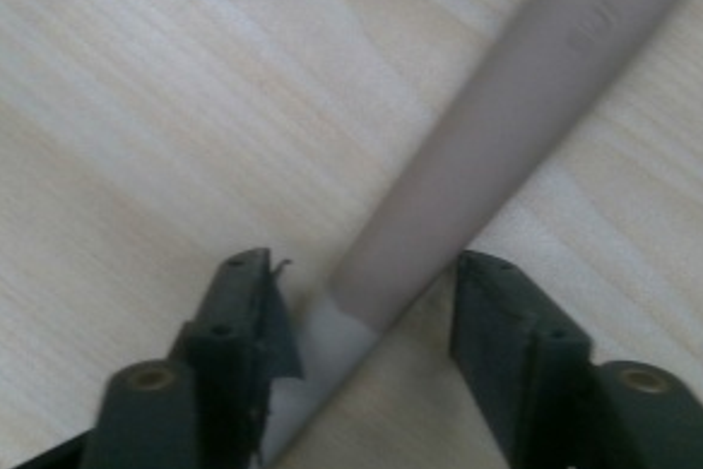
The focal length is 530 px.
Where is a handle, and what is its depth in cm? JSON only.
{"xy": [514, 123], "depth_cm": 10.6}
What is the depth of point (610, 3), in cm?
10.4
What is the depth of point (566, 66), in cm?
10.5
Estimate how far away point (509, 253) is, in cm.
11.7
